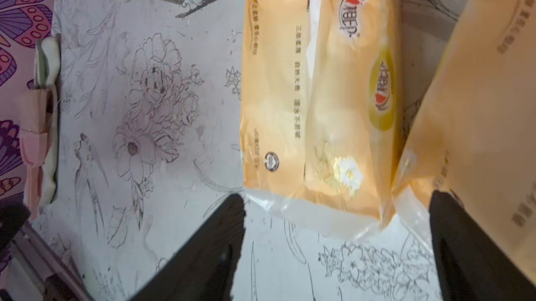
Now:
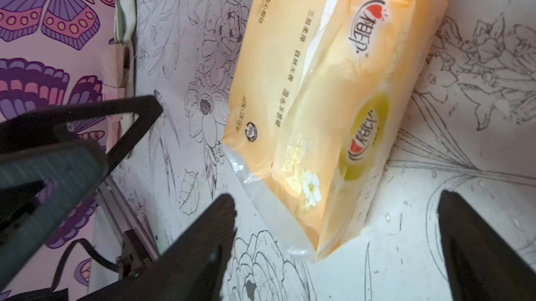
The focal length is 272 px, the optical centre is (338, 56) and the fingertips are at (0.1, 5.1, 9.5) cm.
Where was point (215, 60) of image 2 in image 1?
[142, 107]
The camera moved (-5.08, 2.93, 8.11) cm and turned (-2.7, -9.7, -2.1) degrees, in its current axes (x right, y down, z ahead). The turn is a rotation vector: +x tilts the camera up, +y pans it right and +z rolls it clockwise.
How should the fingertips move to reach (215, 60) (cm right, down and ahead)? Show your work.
Match in image 1: (142, 107)
Lens distortion: small, but non-square pixels can throw off triangulation
Depth ≈ 27.0 cm
Right of the camera = (x - centre x) * depth / focal length = (215 - 338) * 27.0 / 272 = -12.2 cm
Down from the camera = (y - centre y) * depth / focal length = (60 - 56) * 27.0 / 272 = 0.4 cm
From the fingertips = (right, down, depth) - fingertips = (-12.2, 0.4, 27.0) - (0.1, 5.1, 9.5) = (-12.3, -4.7, 17.5) cm
Between the fingers? no
